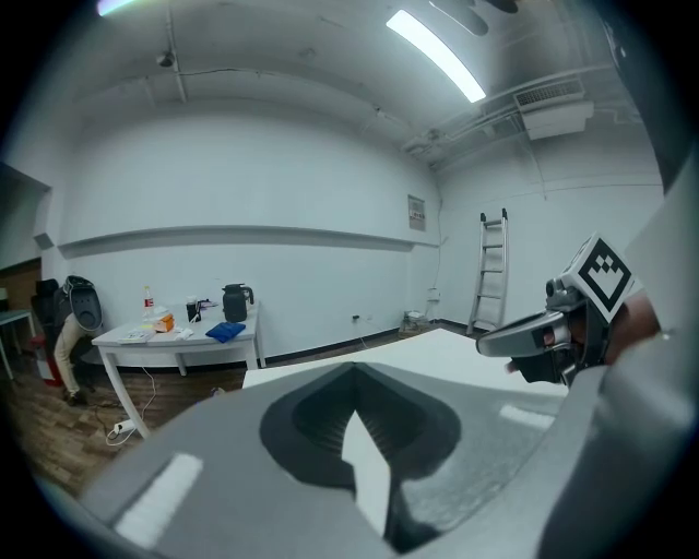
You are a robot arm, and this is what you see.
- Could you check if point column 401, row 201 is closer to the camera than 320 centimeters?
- Yes
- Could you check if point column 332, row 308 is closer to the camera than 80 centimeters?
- No
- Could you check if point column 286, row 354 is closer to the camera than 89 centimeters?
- No
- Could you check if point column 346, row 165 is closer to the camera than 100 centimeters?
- No
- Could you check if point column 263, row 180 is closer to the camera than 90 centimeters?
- No
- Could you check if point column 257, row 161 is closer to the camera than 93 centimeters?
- No
